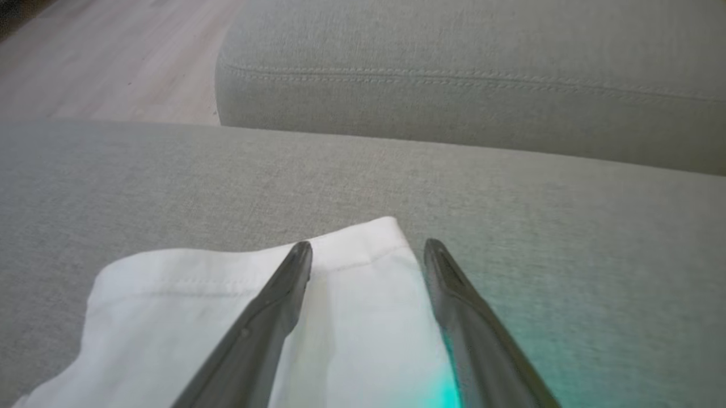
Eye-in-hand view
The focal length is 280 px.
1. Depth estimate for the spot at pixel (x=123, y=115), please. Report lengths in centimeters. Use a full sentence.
The spot at pixel (x=123, y=115) lies at roughly 81.6 cm from the camera.
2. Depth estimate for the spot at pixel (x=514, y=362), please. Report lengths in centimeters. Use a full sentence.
The spot at pixel (x=514, y=362) lies at roughly 6.1 cm from the camera.
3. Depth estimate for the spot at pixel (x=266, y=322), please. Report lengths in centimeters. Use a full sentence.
The spot at pixel (x=266, y=322) lies at roughly 7.3 cm from the camera.
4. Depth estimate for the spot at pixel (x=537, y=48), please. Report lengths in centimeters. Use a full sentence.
The spot at pixel (x=537, y=48) lies at roughly 21.5 cm from the camera.
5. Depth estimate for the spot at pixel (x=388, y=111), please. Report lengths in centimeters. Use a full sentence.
The spot at pixel (x=388, y=111) lies at roughly 25.2 cm from the camera.
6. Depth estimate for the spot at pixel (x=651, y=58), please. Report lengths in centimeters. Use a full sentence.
The spot at pixel (x=651, y=58) lies at roughly 20.0 cm from the camera.
